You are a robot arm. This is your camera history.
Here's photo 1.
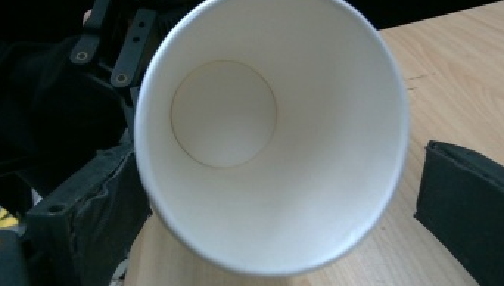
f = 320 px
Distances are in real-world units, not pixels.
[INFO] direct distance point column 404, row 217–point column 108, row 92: 210mm
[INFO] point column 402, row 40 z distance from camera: 442mm
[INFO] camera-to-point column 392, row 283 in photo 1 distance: 197mm
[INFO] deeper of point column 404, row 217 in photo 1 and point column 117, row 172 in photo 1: point column 404, row 217 in photo 1
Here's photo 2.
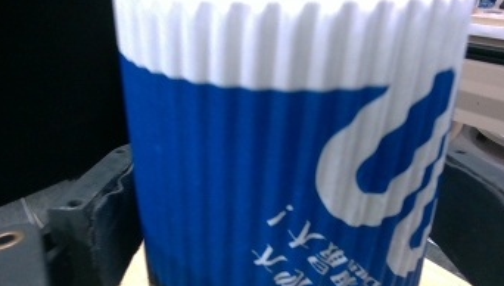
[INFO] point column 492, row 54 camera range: 866mm
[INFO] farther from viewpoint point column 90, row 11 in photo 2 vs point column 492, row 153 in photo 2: point column 492, row 153 in photo 2
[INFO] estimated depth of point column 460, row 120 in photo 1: 296mm
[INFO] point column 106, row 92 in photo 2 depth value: 1223mm
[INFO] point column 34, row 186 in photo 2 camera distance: 1201mm
